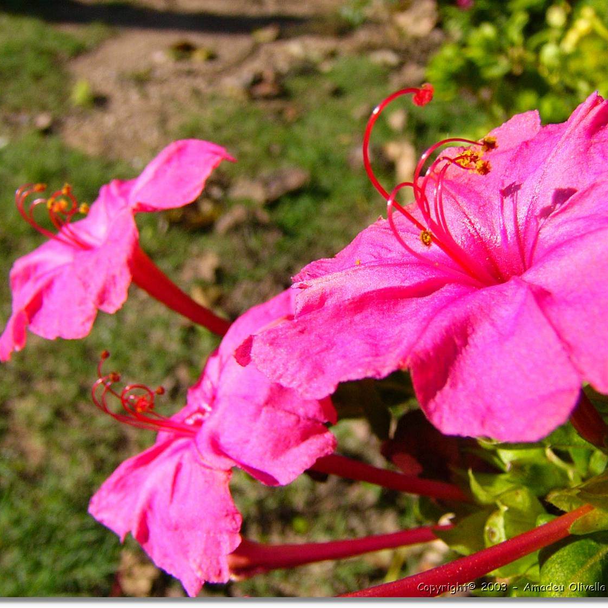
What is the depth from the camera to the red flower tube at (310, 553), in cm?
13.0
